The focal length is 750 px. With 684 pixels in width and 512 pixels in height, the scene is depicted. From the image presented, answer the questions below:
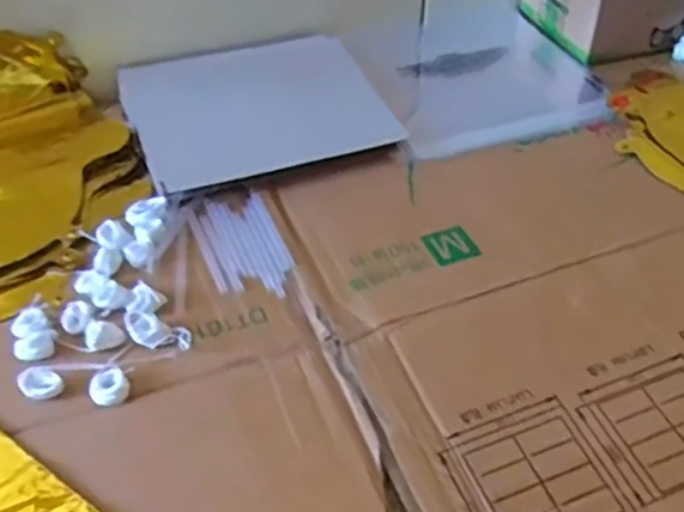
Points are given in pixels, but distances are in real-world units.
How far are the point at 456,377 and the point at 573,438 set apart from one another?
0.07 metres

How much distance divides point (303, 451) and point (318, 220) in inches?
7.55

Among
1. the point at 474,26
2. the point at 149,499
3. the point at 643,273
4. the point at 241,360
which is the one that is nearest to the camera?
the point at 149,499

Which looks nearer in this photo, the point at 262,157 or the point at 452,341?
the point at 452,341

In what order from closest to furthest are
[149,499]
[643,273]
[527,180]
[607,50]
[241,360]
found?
[149,499] < [241,360] < [643,273] < [527,180] < [607,50]

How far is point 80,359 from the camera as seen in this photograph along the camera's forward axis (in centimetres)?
44.9

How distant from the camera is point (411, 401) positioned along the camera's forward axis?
0.44 meters

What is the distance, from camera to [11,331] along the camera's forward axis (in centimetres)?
46.9

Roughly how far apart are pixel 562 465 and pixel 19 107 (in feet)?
1.74

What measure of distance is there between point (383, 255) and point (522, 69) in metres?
0.44

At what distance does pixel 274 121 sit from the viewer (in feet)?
2.05

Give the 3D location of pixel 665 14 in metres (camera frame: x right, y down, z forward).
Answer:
(0.313, -0.234, 0.716)

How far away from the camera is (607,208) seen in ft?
1.86

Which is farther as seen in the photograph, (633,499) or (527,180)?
(527,180)

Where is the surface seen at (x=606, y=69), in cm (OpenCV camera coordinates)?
(25.3, -17.8, 70.9)

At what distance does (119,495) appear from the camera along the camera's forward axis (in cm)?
39.2

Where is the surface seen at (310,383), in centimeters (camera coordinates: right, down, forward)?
(-1.8, 7.6, 44.5)

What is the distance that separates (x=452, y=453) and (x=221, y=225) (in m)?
0.24

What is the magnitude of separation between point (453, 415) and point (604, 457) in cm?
8.6

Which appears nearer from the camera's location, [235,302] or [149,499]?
[149,499]

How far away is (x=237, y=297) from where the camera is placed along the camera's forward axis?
49.5cm

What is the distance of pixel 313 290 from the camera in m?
0.50

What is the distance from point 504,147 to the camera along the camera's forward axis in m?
0.62
